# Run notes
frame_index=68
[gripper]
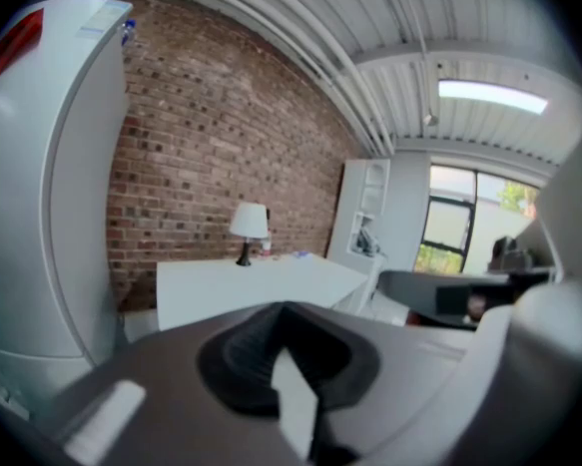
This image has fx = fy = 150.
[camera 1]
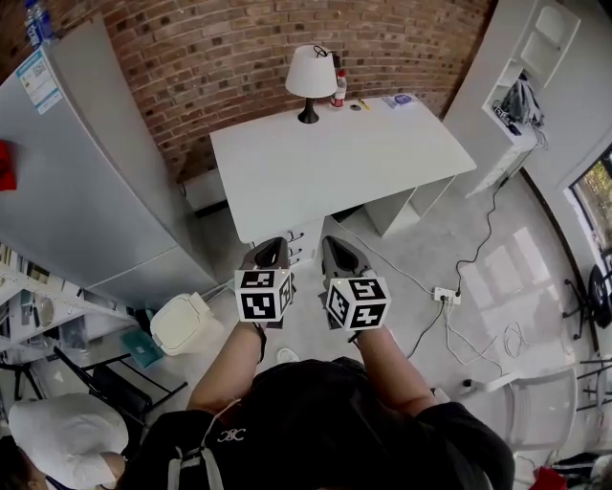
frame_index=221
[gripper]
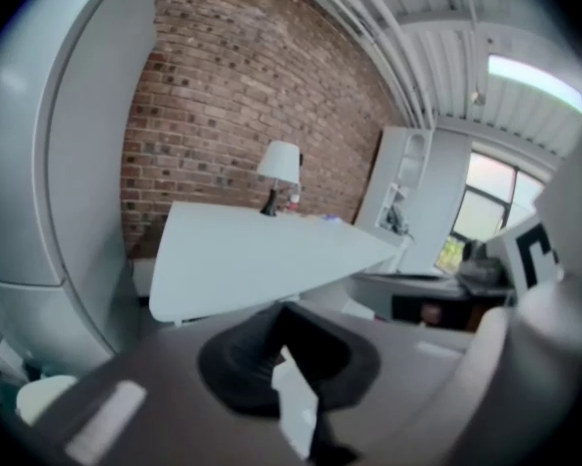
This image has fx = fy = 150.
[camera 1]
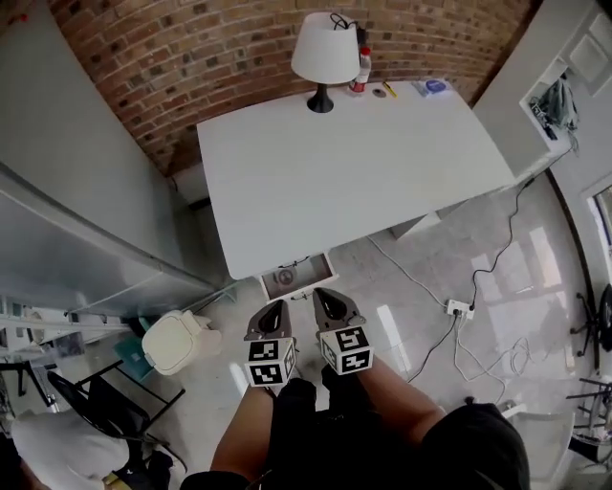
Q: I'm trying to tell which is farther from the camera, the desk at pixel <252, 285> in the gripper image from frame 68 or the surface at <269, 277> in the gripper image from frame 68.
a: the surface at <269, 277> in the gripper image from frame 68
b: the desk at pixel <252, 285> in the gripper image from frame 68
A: a
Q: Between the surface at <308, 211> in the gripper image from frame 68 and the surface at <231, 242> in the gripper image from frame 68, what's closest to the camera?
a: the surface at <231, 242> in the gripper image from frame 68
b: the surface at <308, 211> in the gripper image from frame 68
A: a
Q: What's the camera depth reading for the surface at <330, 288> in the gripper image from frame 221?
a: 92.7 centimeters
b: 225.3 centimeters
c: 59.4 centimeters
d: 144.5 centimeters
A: a
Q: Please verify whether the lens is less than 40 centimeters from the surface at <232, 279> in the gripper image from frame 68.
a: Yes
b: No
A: b
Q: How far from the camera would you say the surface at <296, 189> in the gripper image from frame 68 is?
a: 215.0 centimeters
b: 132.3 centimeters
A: b
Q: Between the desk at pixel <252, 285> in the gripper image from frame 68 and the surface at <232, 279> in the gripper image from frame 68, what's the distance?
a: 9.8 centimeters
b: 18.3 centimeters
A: a
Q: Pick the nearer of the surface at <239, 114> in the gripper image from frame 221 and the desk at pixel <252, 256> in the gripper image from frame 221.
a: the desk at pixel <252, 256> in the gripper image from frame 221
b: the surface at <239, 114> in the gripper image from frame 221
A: a
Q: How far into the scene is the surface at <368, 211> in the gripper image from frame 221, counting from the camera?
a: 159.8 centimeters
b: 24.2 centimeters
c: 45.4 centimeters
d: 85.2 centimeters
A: a
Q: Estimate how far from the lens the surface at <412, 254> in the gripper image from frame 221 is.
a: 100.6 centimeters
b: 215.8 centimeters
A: b
